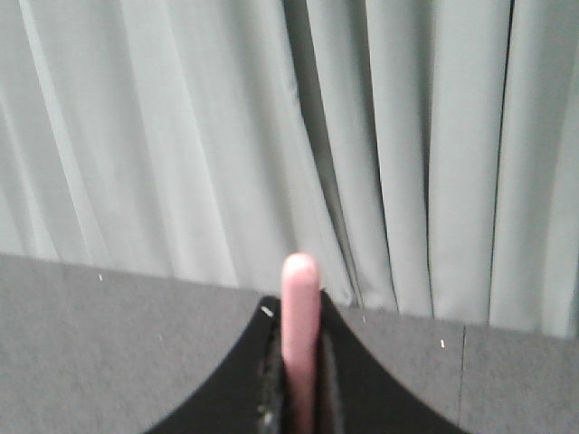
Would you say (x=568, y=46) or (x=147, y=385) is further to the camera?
(x=147, y=385)

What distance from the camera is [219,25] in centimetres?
56.7

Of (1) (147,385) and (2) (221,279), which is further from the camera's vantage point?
(2) (221,279)

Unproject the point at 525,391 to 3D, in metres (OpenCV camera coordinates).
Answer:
(0.259, 0.202, 0.489)

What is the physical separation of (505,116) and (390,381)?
49.2cm

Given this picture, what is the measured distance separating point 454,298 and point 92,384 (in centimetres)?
48.0

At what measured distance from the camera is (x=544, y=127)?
487 millimetres

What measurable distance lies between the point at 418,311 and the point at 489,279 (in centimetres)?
10.7

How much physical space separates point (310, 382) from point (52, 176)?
84.9 cm

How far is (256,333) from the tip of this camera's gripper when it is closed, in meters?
0.027

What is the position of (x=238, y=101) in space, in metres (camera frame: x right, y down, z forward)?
(-0.065, -0.141, 0.600)

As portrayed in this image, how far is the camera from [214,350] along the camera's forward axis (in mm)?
600

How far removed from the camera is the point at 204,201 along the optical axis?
0.711 metres

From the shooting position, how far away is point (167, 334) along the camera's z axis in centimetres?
64.2

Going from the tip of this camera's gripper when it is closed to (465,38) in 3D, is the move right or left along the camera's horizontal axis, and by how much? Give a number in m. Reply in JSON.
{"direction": "right", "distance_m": 0.187}

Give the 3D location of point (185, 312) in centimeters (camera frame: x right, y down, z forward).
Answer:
(-15.7, 16.4, 69.1)

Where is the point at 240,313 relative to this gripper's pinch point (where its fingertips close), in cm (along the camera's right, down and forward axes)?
(-7.3, 13.0, 55.9)

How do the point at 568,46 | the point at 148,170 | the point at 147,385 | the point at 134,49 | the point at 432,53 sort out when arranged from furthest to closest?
the point at 148,170
the point at 134,49
the point at 147,385
the point at 432,53
the point at 568,46

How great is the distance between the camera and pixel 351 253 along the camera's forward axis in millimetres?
636

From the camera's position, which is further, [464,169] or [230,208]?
[230,208]

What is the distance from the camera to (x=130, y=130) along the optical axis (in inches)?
28.22

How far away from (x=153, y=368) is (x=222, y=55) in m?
0.414

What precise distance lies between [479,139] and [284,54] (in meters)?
0.248

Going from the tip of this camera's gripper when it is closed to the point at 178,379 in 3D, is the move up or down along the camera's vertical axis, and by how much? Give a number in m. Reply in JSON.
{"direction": "down", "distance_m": 0.182}

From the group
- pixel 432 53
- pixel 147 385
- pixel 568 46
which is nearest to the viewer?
pixel 568 46

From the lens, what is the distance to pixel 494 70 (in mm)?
477

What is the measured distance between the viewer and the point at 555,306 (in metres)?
0.564
